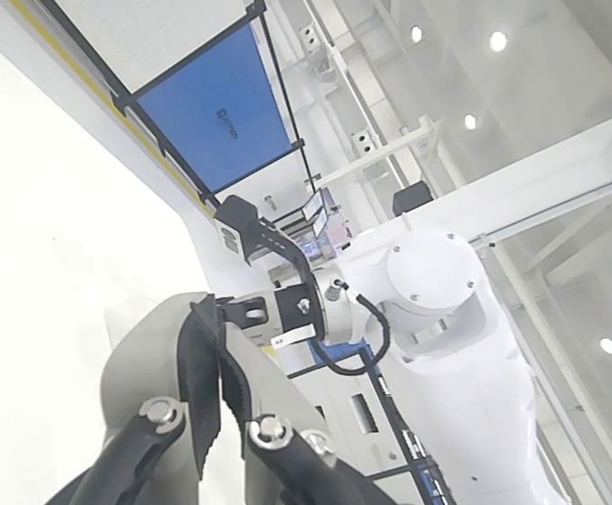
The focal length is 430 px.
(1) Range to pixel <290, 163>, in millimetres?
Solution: 3790 mm.
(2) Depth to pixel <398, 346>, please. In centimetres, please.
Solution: Roughly 38.1 cm from the viewpoint.
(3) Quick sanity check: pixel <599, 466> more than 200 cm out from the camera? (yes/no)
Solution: yes
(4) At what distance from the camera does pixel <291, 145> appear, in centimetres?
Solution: Its depth is about 348.7 cm.
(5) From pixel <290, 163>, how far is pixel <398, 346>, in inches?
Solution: About 138.5 in apart.
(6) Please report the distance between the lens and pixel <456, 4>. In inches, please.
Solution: 182.9 in.
